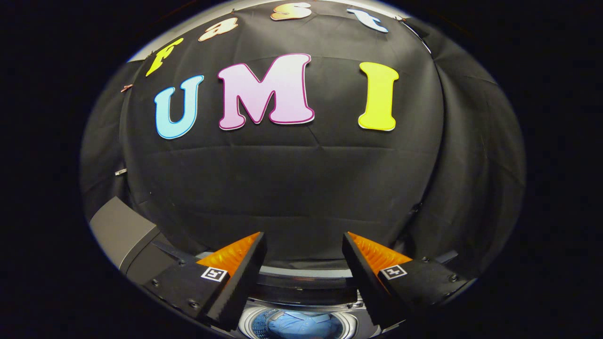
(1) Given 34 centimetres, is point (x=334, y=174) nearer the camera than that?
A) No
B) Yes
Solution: A
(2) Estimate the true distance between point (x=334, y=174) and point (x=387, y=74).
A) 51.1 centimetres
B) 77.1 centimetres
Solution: A
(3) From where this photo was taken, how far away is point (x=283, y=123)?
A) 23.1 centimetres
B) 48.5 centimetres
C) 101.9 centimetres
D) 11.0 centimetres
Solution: B
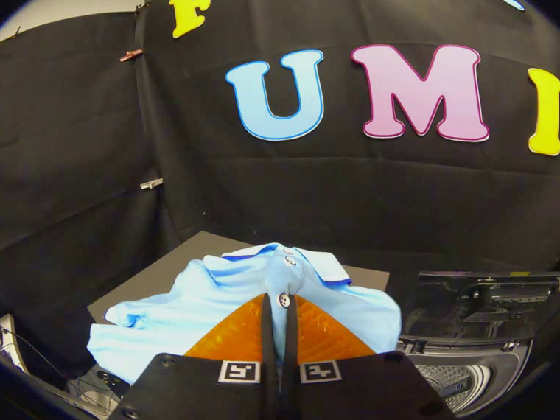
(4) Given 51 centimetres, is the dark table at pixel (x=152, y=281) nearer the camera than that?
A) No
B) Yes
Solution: B
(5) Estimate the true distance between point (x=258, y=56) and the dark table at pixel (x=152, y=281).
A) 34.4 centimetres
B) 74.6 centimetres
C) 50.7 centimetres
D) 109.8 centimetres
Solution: B
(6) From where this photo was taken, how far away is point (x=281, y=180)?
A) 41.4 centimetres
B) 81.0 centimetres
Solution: B
